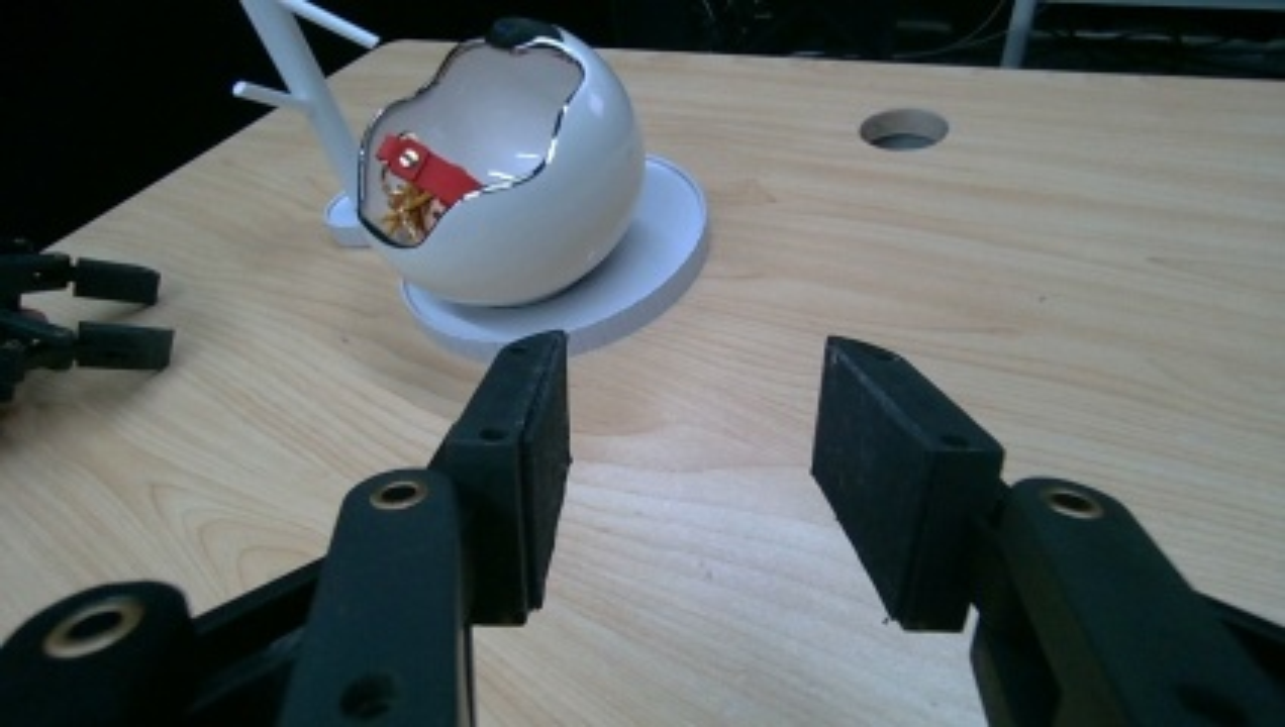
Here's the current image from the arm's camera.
Operator: How wide is the white bowl seen at <519, 149> from the gripper's point of view?
(1) 4.8 inches
(2) 0.6 inches
(3) 1.2 inches
(4) 2.4 inches
Robot: (1)
Operator: From this vantage point, how far off is the white bowl seen at <519, 149>?
(1) 105.2 inches
(2) 26.5 inches
(3) 52.8 inches
(4) 13.3 inches
Robot: (4)
